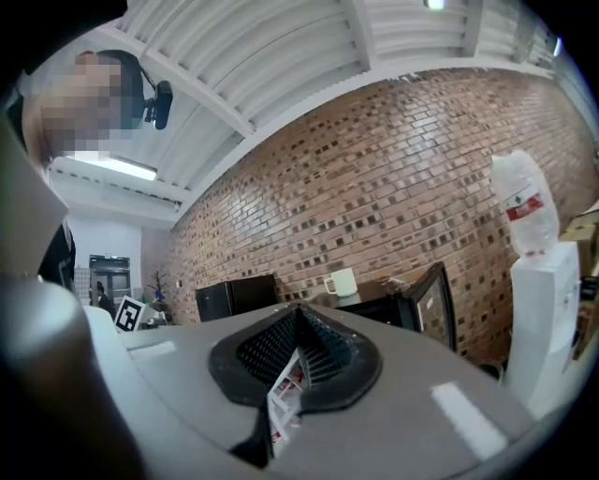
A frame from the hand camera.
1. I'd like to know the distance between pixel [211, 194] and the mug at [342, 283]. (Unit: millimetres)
1689 millimetres
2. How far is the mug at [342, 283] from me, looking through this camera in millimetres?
520 millimetres
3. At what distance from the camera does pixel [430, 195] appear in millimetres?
591 millimetres
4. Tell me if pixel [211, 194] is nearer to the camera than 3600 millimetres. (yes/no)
yes
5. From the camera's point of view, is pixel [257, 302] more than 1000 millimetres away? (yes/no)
no
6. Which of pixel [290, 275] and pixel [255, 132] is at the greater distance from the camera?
pixel [255, 132]
